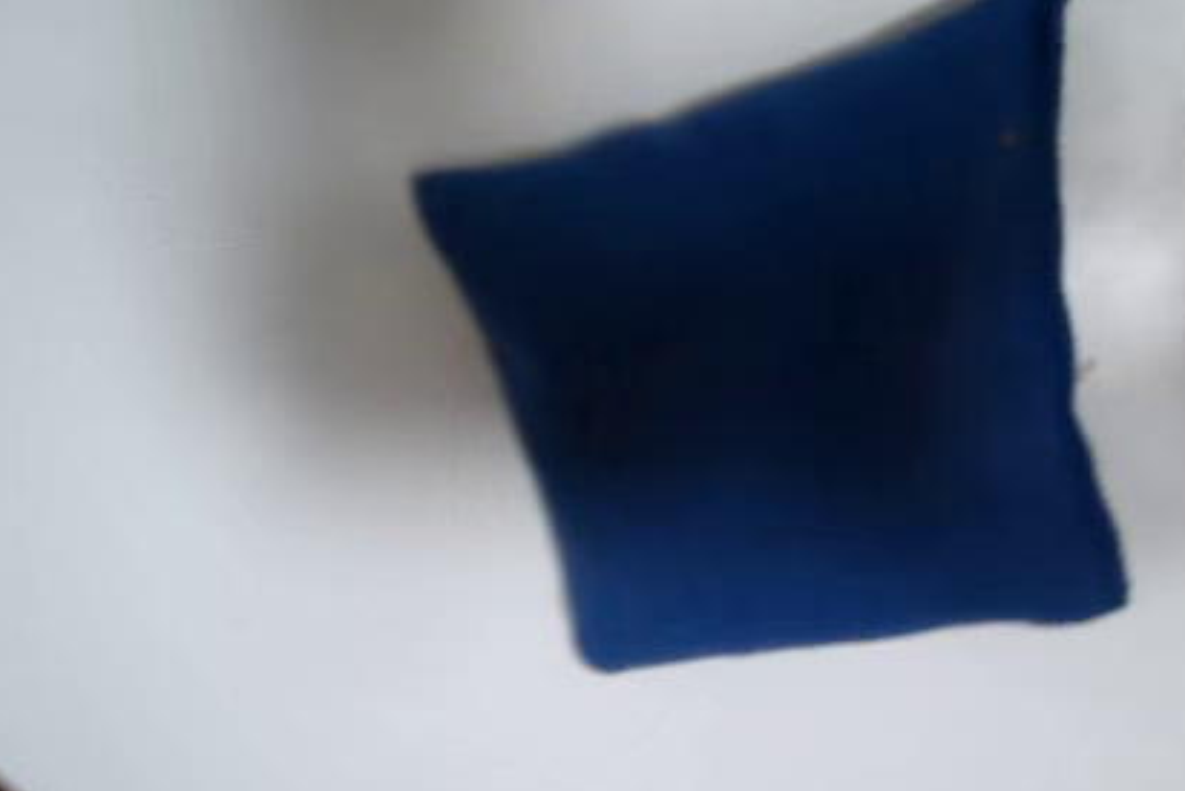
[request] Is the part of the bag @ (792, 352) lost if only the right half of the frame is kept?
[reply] No.
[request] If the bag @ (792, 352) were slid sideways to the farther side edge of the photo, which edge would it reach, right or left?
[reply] Left.
